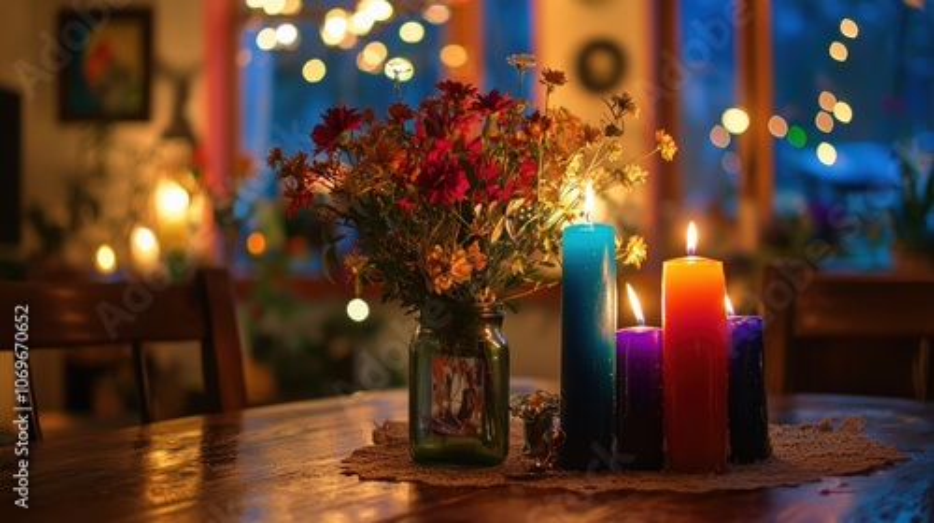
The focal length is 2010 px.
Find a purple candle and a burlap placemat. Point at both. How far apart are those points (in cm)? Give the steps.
Purple candle: pixel (639, 395), depth ≈ 170.1 cm
Burlap placemat: pixel (785, 462), depth ≈ 175.2 cm
Offset in the image plane ≈ 14.5 cm
Depth offset = 175.2 − 170.1 = 5.1 cm
Total distance = √(offset in the image plane² + depth offset²) = √(14.5² + 5.1²) = 15.4 cm
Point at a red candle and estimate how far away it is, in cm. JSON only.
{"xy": [693, 361], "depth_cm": 168.7}
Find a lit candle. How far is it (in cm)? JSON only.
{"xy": [589, 346], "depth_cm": 169.6}
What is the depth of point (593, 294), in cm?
169.9
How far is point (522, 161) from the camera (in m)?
1.70
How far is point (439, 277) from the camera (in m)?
1.64
